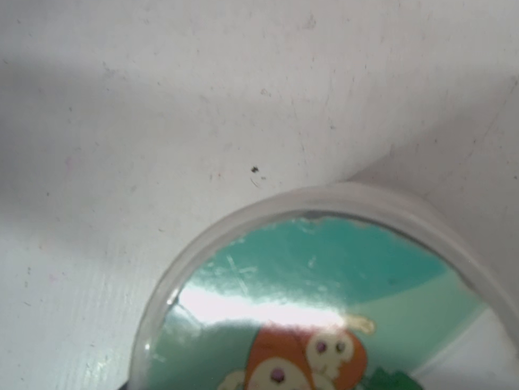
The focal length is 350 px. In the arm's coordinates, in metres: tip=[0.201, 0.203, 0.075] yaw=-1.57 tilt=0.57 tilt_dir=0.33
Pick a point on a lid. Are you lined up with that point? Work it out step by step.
Lid: pixel (335, 343)
Going straight down, the gripper lands at: (326, 368)
Error right in the picture ≈ 0.007 m
Error up in the picture ≈ 0.018 m
Picture right, in the arm's axes = (cos(yaw), sin(yaw)) = (cos(-1.57), sin(-1.57)) = (0.001, -1.000)
Picture up, in the arm's axes = (-sin(yaw), cos(yaw)) = (1.000, 0.001)
Move = error right × picture right + error up × picture up = 0.007 × (0.001, -1.000) + 0.018 × (1.000, 0.001) = (0.018, -0.007) m
Target = tip + move = (0.201, 0.203) + (0.018, -0.007) = (0.219, 0.196) m
Distance to move = √(0.018² + (-0.007)²) = 0.019 m
Lined up (within 0.02 m)? 0.019 < 0.02, so yes
